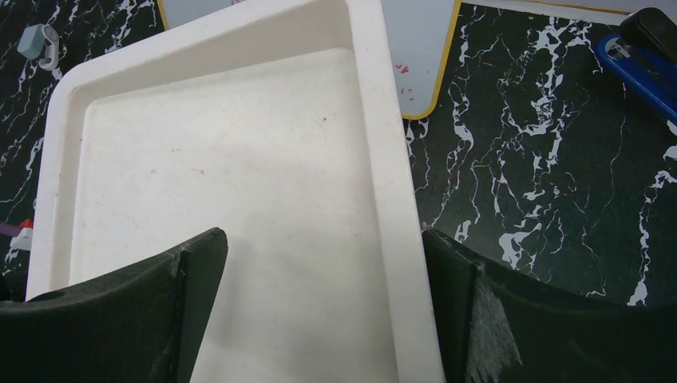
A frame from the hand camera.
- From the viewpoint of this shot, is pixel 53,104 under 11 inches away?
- yes
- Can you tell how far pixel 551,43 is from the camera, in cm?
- I'd say 41.2 centimeters.
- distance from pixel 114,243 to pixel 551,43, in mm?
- About 486 millimeters, straight-line.
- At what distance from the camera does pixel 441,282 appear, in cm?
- Roughly 11.9 centimeters.
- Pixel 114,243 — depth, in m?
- I'd say 0.182 meters.
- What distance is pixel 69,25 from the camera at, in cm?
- The camera is 54.6 centimeters from pixel 69,25.
